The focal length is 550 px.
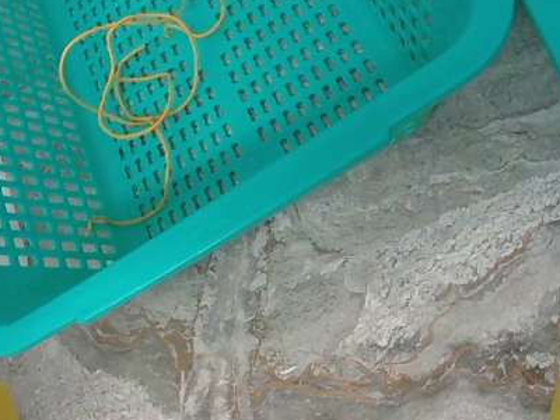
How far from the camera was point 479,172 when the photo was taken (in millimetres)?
272

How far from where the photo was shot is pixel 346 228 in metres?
0.29

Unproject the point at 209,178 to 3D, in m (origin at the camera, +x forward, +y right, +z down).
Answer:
(0.326, -0.042, -0.019)

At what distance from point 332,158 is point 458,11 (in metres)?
0.07

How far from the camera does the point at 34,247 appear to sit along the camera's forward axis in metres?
0.28

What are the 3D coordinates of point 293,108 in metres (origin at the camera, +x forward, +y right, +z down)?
(0.316, 0.008, -0.059)

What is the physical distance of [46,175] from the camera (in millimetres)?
316

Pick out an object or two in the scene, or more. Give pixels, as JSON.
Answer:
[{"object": "yellow cable", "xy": [129, 69]}]

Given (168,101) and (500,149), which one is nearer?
(500,149)

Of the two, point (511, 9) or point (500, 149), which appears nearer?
point (511, 9)

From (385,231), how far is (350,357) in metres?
0.07

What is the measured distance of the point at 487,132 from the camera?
27.5 cm

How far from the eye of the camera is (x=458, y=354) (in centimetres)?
25.6

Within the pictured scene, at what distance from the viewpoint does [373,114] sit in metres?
0.19

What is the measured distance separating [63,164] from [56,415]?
152 millimetres

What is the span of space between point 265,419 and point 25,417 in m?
0.16

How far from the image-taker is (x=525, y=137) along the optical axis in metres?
0.27

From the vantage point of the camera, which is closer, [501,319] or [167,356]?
[501,319]
